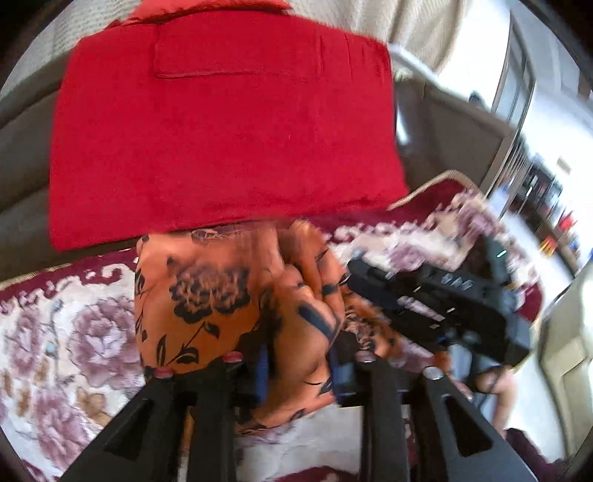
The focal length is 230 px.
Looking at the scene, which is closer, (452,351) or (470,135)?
(452,351)

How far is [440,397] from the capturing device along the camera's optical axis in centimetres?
5.4

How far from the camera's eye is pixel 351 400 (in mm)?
71

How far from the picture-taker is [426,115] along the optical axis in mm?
589

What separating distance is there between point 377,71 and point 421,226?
0.397 metres

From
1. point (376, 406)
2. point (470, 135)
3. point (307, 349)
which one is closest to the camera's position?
point (376, 406)

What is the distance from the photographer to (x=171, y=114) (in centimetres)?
28.6

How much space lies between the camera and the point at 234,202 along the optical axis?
36.6 centimetres

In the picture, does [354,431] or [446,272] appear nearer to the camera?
[446,272]

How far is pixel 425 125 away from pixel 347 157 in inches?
17.47

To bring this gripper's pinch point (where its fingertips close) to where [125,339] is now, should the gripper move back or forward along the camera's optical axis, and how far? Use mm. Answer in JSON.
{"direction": "forward", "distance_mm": 56}

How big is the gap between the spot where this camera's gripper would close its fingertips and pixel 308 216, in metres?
0.306

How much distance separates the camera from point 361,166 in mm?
439

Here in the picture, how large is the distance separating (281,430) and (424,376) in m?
0.168

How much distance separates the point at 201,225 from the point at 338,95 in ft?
1.234

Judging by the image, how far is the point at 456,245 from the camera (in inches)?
15.89

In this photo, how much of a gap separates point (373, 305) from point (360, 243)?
0.205 meters

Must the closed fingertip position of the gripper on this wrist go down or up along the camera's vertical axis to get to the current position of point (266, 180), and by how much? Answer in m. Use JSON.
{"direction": "up", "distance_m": 0.161}

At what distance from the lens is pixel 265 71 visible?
0.321 m

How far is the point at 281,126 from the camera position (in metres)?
0.362

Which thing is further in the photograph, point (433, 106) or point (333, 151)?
point (433, 106)

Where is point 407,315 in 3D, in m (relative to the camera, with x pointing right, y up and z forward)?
(0.098, -0.054, 0.177)

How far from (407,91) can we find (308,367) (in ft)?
2.749

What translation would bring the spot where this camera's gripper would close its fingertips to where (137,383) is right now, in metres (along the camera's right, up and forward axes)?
(-0.160, -0.097, 0.029)

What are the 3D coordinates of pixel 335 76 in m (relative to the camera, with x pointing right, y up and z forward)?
(0.085, 0.377, 0.369)

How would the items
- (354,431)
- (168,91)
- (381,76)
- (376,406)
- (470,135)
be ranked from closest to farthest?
(376,406)
(354,431)
(168,91)
(381,76)
(470,135)

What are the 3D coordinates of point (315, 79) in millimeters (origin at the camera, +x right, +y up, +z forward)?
(40, 350, 358)
